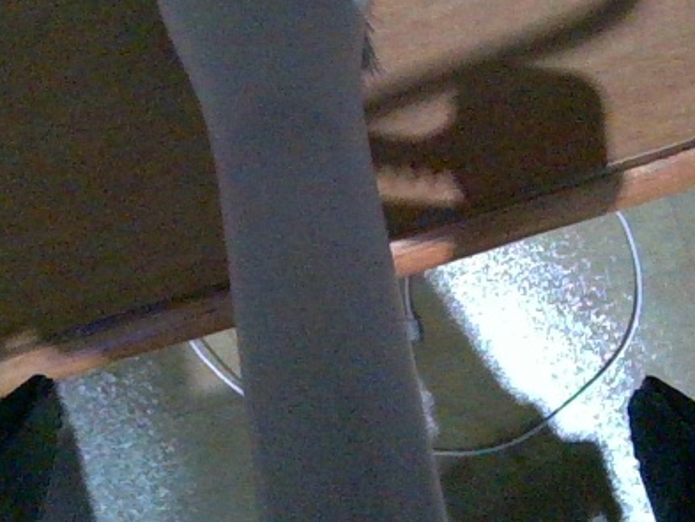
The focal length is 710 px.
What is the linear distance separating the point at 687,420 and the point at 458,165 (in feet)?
0.26

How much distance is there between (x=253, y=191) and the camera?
99 mm

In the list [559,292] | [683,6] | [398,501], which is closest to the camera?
[398,501]

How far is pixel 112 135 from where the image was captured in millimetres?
166

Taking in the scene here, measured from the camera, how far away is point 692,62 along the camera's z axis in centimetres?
15.1

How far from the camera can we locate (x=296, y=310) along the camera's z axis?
3.66 inches

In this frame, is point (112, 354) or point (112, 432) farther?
point (112, 432)

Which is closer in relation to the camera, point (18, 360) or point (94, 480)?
point (18, 360)

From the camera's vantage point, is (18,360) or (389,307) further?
(18,360)

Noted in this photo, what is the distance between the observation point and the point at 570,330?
0.69 metres

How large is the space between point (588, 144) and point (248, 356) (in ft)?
0.31

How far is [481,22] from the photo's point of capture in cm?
15.5

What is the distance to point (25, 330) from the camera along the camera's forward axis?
0.17 metres

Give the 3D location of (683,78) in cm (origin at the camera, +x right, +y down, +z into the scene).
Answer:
(6.9, -3.8, 15.1)

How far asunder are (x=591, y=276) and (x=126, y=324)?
0.59 m

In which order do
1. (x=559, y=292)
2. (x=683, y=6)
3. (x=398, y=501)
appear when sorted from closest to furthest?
(x=398, y=501) < (x=683, y=6) < (x=559, y=292)

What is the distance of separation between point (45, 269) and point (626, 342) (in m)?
0.62

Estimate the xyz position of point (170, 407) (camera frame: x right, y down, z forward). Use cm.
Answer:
(-18.7, 15.5, 73.2)

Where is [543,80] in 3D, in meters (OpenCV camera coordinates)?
(0.042, -0.039, 0.154)

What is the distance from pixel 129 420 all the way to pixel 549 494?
42.7 centimetres

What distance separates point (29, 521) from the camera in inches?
3.51

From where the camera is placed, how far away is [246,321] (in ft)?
0.31

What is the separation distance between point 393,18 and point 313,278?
0.09 m
